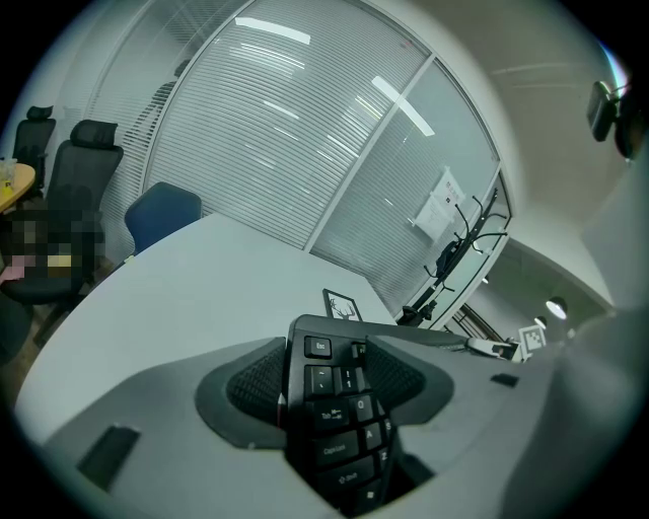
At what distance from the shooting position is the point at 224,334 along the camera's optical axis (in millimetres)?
256

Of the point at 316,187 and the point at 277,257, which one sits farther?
the point at 316,187

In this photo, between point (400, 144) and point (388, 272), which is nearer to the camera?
point (400, 144)

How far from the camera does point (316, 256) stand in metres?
0.896

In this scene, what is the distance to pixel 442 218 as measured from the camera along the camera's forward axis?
0.937 metres

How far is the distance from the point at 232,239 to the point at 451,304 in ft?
7.533

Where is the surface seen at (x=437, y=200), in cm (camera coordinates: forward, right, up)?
(86.8, 76.2, 40.9)

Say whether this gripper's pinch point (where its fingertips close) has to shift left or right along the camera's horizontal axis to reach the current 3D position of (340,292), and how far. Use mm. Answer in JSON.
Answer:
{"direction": "right", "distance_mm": 55}

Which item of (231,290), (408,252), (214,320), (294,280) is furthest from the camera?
(408,252)

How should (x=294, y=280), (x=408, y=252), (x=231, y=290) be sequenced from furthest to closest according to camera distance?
(x=408, y=252), (x=294, y=280), (x=231, y=290)

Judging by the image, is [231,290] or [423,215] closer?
[231,290]

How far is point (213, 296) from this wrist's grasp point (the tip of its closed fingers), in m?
0.343

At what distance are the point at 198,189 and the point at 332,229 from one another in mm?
767

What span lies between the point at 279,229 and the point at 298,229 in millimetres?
106

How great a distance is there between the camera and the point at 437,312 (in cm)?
161.1

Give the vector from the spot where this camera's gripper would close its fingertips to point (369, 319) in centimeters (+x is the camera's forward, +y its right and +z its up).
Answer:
(48.2, 17.2, -19.5)

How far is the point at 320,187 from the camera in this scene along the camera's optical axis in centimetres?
74.3

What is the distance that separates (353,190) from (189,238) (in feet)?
2.561

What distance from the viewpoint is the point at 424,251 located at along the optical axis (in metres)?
1.062

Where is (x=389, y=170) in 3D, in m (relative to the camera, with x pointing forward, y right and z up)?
(0.760, 0.364, 0.509)

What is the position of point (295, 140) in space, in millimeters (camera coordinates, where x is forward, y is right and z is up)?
(614, -146, 574)

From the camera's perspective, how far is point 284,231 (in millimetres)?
817

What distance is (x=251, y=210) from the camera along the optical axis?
72.8 centimetres

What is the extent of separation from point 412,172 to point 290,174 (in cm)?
71.1

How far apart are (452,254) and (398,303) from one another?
650mm

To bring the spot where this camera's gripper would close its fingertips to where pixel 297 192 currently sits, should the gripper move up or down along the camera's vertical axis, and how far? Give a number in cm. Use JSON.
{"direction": "up", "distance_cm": 40.0}

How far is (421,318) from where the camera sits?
850mm
